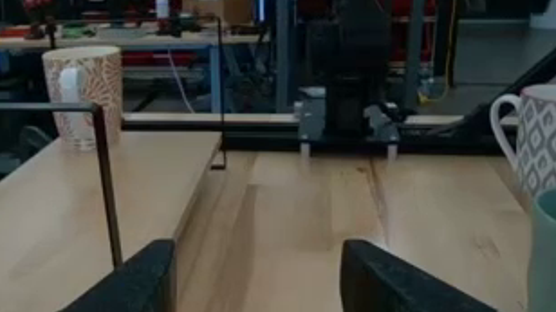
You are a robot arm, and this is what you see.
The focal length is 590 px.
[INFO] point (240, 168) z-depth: 71.0 centimeters.
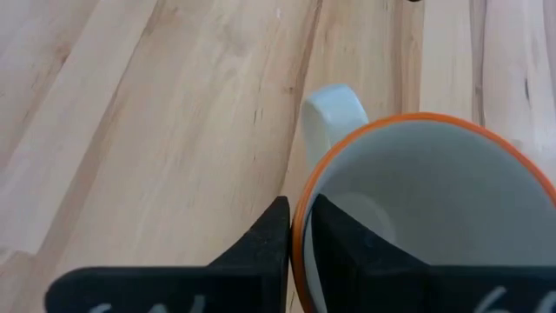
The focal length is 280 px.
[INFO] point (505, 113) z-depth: 22.0 centimeters.
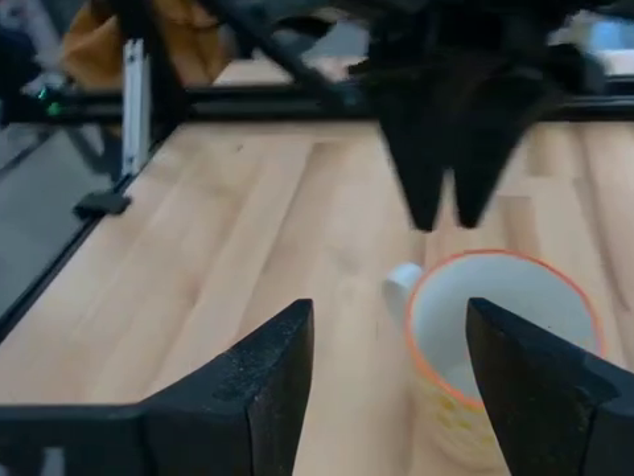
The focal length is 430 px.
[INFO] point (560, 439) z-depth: 6.3 centimeters.
